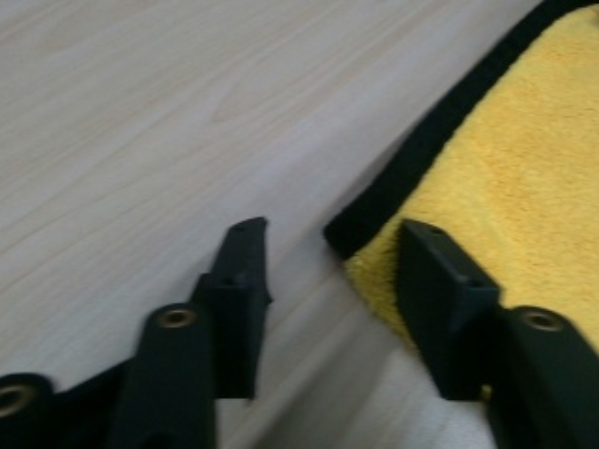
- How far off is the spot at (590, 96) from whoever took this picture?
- Roughly 14.8cm.
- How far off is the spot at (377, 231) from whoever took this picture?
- Roughly 9.6cm.
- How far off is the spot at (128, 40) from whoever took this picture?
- Roughly 15.8cm.
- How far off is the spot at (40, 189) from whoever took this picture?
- Roughly 12.3cm.
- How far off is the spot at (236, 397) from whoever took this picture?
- Roughly 7.4cm.
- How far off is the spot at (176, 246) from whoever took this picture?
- Roughly 11.8cm.
